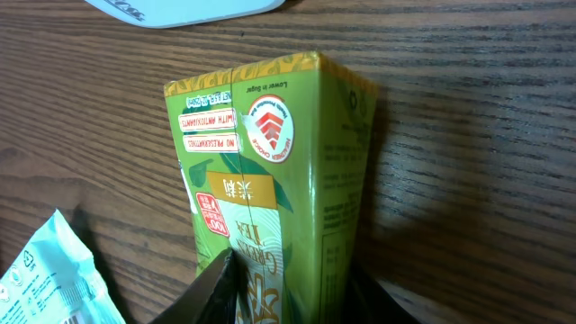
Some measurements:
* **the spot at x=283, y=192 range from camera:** 6.7 cm
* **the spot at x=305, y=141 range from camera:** 6.0 cm
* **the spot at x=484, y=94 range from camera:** 8.4 cm
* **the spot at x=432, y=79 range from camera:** 9.0 cm
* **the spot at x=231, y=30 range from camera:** 12.0 cm
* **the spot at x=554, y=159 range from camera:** 7.8 cm
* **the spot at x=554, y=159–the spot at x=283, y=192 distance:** 7.4 cm
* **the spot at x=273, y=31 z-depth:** 11.2 cm
